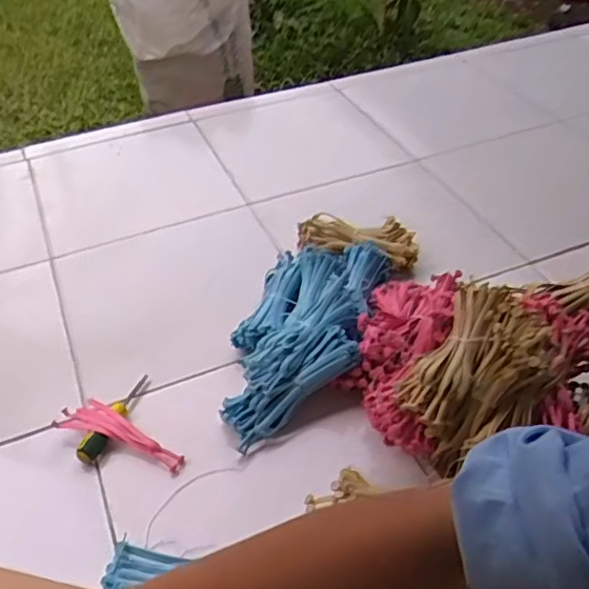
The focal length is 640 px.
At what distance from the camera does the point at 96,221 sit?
1.61m

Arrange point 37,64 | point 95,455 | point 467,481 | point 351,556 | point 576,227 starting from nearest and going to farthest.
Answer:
point 467,481 < point 351,556 < point 95,455 < point 576,227 < point 37,64

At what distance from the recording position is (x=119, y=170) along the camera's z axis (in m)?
1.48

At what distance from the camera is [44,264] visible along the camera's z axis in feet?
3.99

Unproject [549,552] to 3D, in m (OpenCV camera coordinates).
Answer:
(0.102, 0.103, 0.251)

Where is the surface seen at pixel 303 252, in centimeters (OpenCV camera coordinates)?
(1.4, -6.7, 102.4)

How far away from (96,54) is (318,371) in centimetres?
194.7

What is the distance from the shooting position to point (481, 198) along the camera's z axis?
4.555ft

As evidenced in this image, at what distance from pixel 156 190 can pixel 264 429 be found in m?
0.84

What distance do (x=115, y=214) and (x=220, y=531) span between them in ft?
3.30

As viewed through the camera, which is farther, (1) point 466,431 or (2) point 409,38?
(2) point 409,38

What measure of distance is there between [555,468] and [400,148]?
4.893ft

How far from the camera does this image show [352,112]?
1556 mm

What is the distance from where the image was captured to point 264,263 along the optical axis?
1.22 metres

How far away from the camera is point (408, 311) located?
36.82 inches

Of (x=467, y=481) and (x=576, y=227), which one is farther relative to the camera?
(x=576, y=227)

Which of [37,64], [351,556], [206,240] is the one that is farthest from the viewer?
[37,64]

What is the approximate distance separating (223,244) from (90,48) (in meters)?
1.55

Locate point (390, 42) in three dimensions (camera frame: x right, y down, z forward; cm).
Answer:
(35.5, -92.8, 235.0)

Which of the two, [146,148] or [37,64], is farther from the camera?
[37,64]

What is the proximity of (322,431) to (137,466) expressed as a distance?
0.25m

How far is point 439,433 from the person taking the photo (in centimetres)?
75.6

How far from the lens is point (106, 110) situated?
2.08 m
